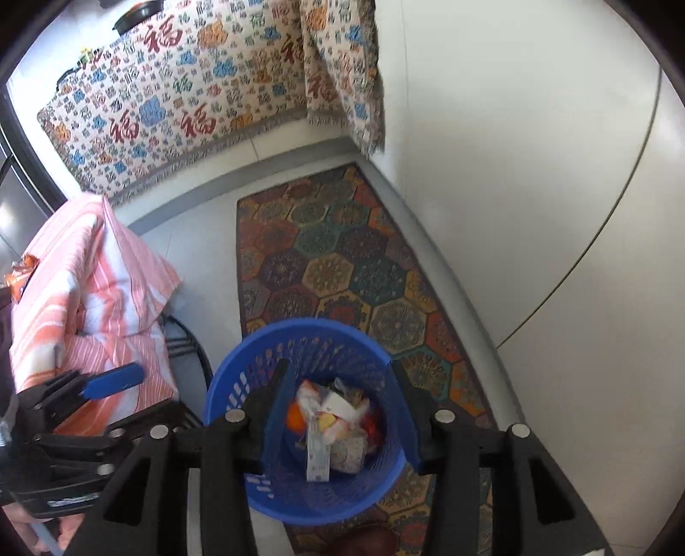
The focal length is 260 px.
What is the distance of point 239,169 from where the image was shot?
2.762 feet

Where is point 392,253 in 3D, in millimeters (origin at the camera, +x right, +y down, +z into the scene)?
(141, -105, 660)

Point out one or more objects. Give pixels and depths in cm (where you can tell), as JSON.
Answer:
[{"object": "patterned cloth", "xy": [192, 94], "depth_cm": 52.9}, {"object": "crushed orange can", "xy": [21, 273]}, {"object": "orange-striped cloth", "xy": [86, 273]}]

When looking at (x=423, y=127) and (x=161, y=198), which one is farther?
(x=161, y=198)

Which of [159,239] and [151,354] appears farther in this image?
[159,239]

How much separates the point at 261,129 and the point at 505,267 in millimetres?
814

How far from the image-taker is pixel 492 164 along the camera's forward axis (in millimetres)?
271

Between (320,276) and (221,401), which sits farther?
(320,276)

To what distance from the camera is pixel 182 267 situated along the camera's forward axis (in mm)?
751

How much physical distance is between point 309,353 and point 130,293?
31.7 centimetres

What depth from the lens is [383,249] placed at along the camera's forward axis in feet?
2.198

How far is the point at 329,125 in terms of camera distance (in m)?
0.792

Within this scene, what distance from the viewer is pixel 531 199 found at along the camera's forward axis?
0.756ft

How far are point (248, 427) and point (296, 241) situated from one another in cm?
68.7

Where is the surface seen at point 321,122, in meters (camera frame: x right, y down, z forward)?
(-0.049, -0.538, 0.700)

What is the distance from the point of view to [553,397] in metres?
0.261

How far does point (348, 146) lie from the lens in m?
0.891

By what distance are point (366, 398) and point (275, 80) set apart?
87.5cm
